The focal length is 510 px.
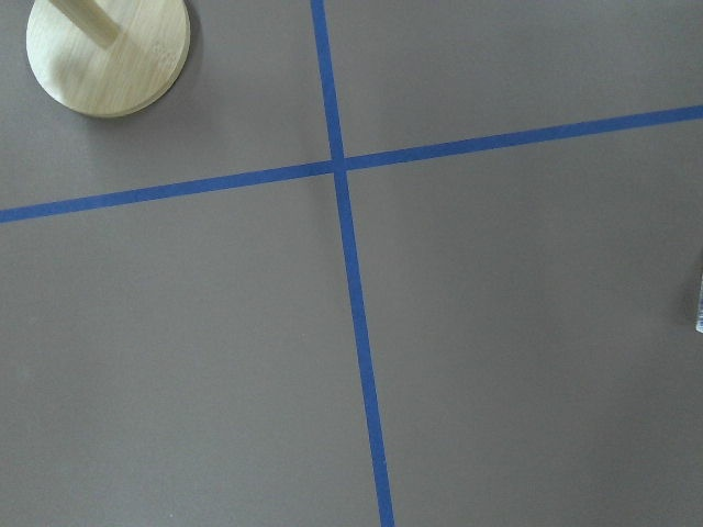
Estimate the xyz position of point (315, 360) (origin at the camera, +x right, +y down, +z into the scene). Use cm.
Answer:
(-2.7, 7.1, 38.4)

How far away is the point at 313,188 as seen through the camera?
1.280 ft

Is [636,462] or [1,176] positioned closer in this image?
[636,462]

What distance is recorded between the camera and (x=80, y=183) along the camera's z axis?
1.306 ft

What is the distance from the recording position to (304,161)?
1.284 feet

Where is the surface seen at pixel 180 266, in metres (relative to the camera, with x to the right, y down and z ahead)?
(-0.131, 0.000, 0.392)

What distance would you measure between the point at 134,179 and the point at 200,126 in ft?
0.21

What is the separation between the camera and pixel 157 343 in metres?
0.39

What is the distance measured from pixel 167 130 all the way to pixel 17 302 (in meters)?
0.18

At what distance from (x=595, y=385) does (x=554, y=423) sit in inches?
1.62

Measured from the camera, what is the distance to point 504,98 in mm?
386

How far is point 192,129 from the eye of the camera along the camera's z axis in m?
0.40

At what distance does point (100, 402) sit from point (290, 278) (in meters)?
0.17

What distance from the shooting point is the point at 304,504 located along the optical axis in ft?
1.25

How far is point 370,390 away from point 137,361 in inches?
7.04

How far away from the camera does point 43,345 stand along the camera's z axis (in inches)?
15.53

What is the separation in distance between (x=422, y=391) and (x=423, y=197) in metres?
0.15

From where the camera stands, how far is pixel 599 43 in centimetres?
38.5

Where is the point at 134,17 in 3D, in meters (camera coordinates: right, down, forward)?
(-0.166, -0.191, 0.389)
